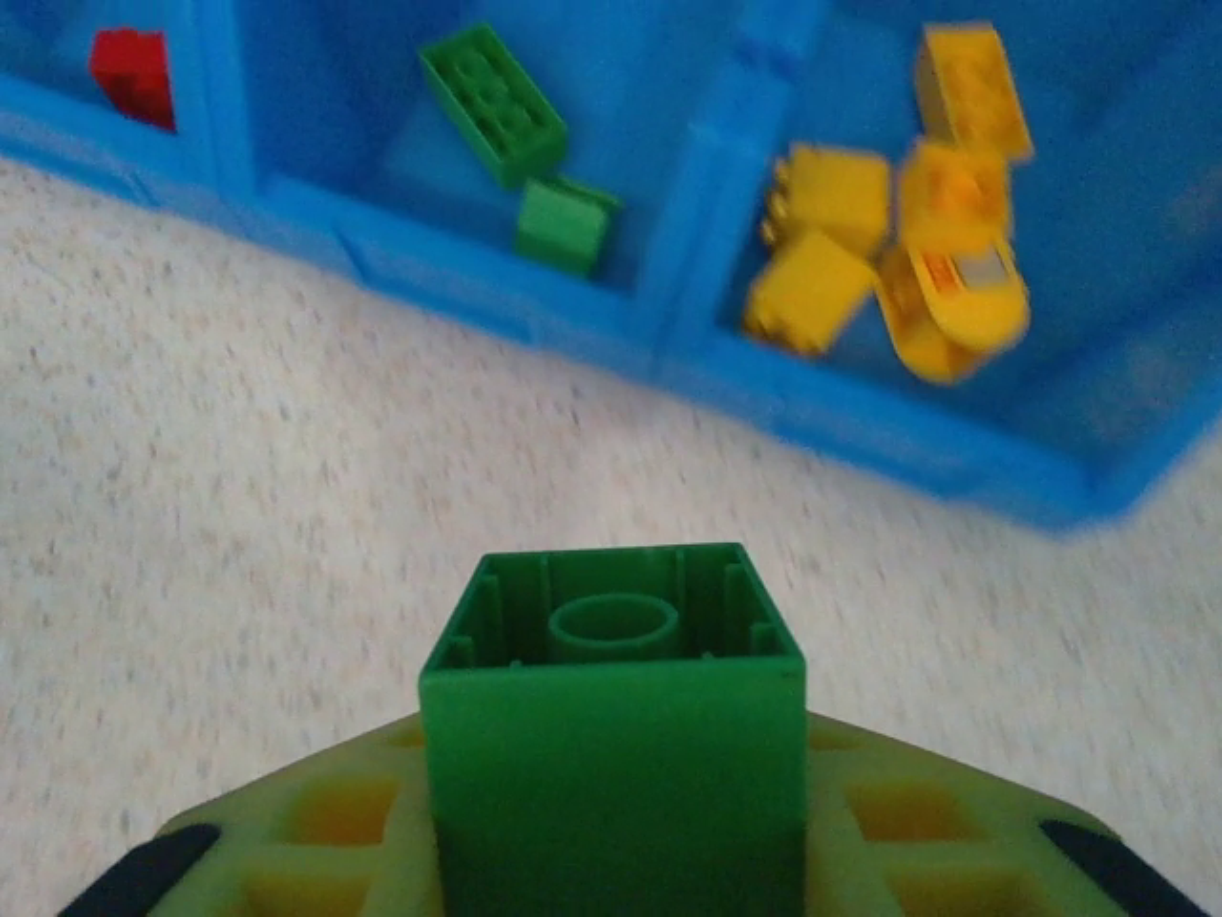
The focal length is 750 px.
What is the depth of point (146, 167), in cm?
24.4
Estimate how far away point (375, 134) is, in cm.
29.7
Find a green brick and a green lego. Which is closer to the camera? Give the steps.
Green brick: pixel (613, 696), depth ≈ 6.0 cm
Green lego: pixel (499, 109), depth ≈ 29.4 cm
Comparison: 6.0 < 29.4
Closer: green brick
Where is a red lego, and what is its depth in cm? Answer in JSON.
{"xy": [128, 62], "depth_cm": 27.9}
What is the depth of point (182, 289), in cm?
29.1
